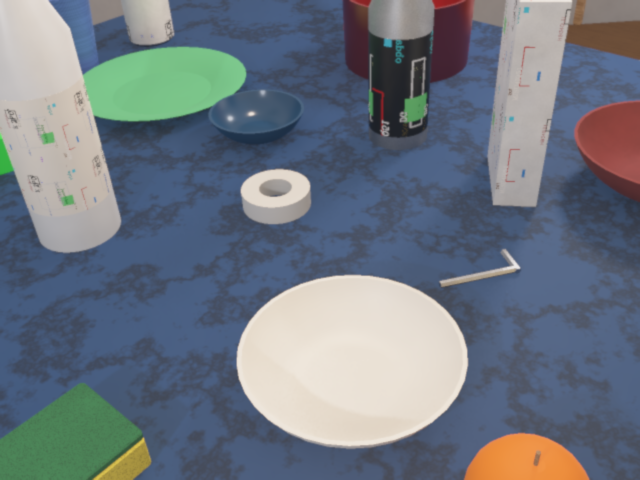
Question: Need depth of the bowl located at <352, 361> from the camera. (in centimeters) Digits only.
Answer: 50.2

Question: Compute the norm of the vector from the box located at <525, 97> to the hex key located at <484, 274>. (in centimeters) Digits only.
Answer: 15.5

Question: Depth ordering question: point <470, 254> in front of point <442, 313> relative to the camera? True or false?
Answer: False.

Question: I'd like the distance from the camera to the box located at <525, 97>. (in centimeters) Digits only.
Answer: 58.7

Question: Has the hex key located at <484, 274> got more than 20cm of space between it and the camera? True or false?
Answer: True.

Question: In this picture, how far from the camera is point <129, 196> in centimeters? Digits only.
Answer: 69.8

Question: Of point <495, 191> and point <88, 447>, is the latter farther from the camera? True or false?
Answer: False.

